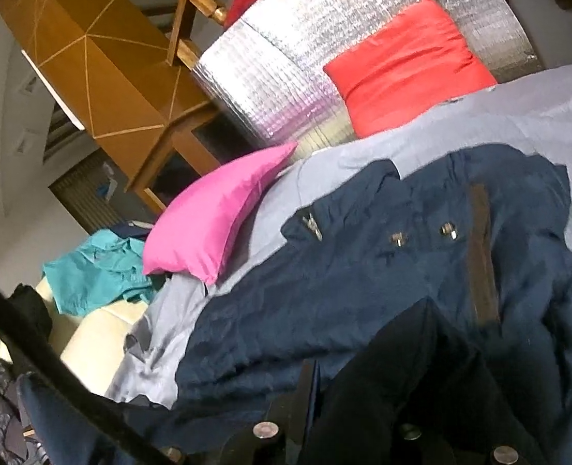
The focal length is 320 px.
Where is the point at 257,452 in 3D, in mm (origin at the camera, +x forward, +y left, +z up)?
(68, 9, -56)

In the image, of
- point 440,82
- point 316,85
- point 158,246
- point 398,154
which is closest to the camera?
point 398,154

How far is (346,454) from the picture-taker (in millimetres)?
66

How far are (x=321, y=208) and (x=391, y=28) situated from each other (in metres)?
0.673

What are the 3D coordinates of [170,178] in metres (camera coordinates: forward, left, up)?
(1.199, 0.460, 0.226)

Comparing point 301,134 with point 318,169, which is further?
point 301,134

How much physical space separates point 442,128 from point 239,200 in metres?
0.438

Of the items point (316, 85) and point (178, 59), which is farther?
point (178, 59)

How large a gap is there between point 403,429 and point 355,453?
18 mm

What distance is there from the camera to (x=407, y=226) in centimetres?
22.7

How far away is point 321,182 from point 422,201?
1.384ft

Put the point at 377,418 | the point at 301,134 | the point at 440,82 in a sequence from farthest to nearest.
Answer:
the point at 301,134 > the point at 440,82 > the point at 377,418

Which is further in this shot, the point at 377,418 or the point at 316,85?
the point at 316,85

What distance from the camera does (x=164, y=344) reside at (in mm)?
713

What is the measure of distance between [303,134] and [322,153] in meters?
0.397

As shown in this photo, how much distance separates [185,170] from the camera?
114.0cm

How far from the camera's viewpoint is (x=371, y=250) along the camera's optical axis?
0.234 m

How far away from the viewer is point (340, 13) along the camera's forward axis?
2.590ft

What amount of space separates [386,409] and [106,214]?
191.59 inches

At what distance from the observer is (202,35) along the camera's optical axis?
1.086 m

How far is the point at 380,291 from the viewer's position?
0.627ft

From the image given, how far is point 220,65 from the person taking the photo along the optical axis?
3.352 feet

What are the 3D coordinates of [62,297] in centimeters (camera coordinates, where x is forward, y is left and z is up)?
(81.2, 71.5, -16.3)
